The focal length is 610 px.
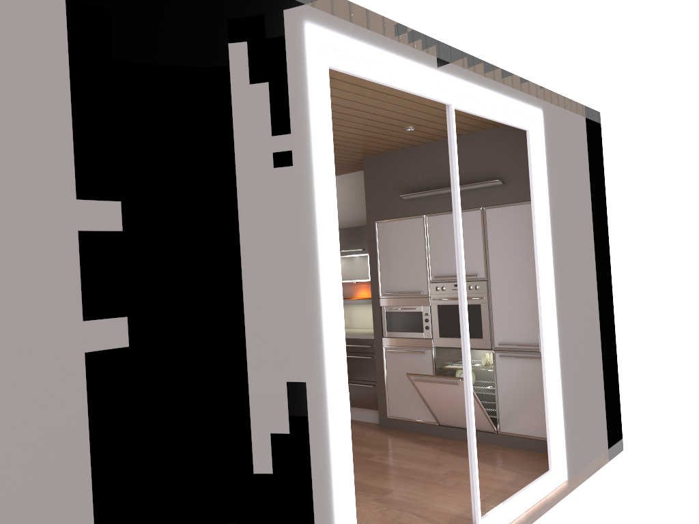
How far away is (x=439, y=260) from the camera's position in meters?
5.52

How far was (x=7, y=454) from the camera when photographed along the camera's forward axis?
160 cm

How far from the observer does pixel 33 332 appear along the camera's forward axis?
1.67 metres

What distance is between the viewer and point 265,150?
2.34 m

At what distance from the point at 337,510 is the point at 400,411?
3.41m

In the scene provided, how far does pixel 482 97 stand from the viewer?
3665mm

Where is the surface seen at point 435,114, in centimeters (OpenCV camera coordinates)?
(64, -111, 453)

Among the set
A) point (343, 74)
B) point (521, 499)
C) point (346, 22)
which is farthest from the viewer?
point (521, 499)

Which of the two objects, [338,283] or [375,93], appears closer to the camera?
[338,283]

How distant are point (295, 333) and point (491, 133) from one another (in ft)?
11.0

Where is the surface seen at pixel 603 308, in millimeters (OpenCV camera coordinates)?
(2088, 385, 4985)

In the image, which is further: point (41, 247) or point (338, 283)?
point (338, 283)

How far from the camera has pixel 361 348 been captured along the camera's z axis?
20.4 feet

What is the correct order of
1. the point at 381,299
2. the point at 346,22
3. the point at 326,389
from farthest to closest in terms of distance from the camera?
the point at 381,299
the point at 346,22
the point at 326,389

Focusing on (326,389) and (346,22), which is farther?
(346,22)

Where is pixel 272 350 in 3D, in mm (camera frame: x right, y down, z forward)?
(-293, 337, 2309)

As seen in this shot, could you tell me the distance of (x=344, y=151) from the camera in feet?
18.8

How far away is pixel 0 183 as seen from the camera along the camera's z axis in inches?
64.2

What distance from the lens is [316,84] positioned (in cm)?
257

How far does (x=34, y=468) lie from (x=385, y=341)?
447 cm

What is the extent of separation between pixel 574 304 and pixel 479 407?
1.19m

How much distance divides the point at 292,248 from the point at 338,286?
1.11 feet

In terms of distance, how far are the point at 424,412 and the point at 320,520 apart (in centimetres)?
335
